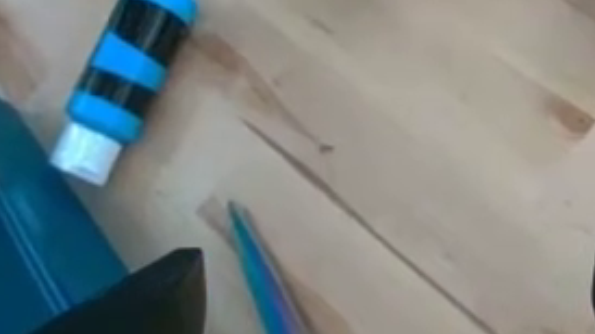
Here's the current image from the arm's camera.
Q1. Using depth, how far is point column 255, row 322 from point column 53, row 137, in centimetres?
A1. 15.3 centimetres

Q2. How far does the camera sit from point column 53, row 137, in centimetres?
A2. 36.6 centimetres

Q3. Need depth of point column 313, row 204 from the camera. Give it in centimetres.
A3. 29.3 centimetres

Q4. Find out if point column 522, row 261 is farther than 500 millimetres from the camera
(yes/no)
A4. no

